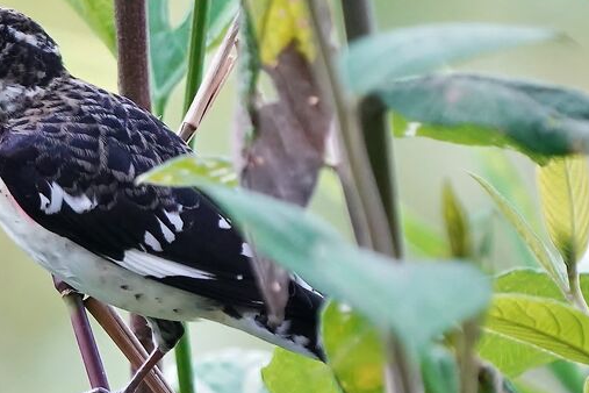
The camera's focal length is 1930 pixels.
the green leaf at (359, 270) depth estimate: 566 millimetres
